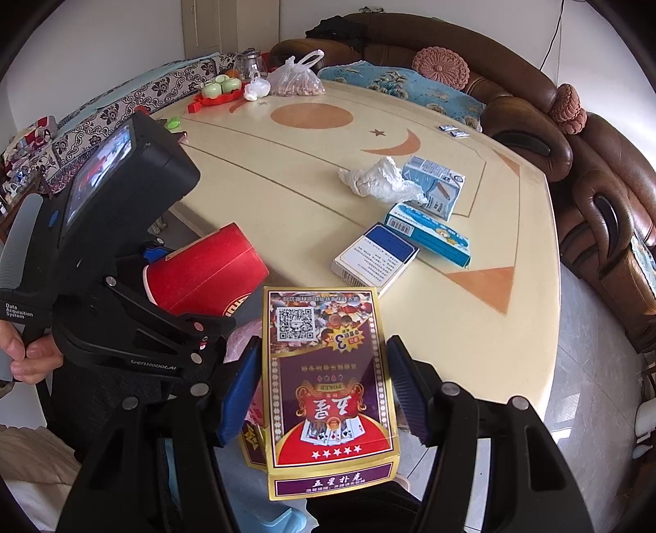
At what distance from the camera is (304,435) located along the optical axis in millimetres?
87

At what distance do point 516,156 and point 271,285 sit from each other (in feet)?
2.670

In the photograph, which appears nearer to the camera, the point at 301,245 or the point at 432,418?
the point at 432,418

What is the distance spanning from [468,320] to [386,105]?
2.227 ft

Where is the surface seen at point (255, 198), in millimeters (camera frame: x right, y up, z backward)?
(-102, 116, -348)

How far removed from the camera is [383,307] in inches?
10.33

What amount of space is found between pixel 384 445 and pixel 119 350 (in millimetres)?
125

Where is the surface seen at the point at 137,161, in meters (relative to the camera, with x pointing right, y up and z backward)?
(-0.064, 0.040, -0.062)

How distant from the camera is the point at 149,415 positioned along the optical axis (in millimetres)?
60

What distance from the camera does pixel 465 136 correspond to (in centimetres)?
55.8

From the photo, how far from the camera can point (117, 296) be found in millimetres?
100

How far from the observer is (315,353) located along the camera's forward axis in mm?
107

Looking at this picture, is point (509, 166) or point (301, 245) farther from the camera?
point (509, 166)

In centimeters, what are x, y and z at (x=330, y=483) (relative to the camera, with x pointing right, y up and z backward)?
(0.2, -8.6, -7.9)

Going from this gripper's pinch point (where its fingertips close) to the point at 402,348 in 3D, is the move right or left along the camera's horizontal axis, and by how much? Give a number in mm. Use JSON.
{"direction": "right", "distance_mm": 32}

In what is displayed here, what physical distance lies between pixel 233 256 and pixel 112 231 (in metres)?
0.103

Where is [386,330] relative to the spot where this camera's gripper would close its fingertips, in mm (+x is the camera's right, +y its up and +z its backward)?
(61, -18, -119)

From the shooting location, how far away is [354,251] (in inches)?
10.68

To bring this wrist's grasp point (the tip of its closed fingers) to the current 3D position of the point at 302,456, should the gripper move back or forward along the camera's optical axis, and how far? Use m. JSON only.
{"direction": "back", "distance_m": 0.048}

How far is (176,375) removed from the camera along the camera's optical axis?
113 mm

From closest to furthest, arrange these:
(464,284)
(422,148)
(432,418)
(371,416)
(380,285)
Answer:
(432,418) < (371,416) < (380,285) < (464,284) < (422,148)

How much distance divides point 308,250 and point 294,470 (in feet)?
0.806

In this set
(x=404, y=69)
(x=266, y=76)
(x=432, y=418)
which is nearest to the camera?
(x=432, y=418)

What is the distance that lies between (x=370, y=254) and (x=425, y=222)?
0.090 metres

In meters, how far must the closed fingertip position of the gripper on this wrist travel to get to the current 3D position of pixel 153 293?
0.128

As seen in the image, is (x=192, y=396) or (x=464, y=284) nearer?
(x=192, y=396)

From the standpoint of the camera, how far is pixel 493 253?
1.035 ft
